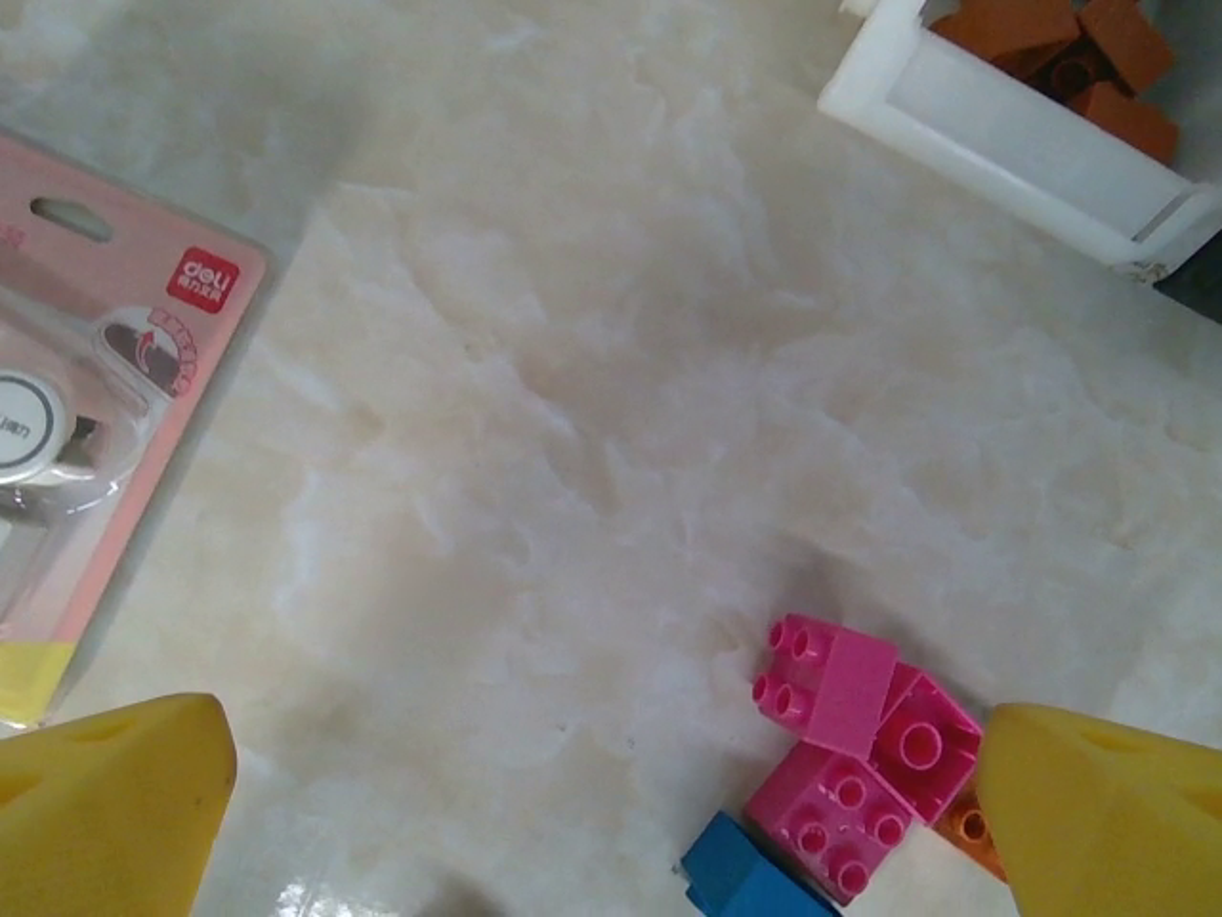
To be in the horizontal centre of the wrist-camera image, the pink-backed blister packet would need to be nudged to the right.
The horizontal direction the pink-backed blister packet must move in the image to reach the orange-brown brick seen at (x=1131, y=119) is right.
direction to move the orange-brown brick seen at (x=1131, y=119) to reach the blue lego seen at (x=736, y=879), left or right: left
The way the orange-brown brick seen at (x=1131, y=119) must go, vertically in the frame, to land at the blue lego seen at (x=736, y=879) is down.
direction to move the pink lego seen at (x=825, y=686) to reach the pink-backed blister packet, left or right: left
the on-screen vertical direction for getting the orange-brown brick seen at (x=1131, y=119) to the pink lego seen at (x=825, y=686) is down
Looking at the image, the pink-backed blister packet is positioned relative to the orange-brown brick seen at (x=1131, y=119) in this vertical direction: down.
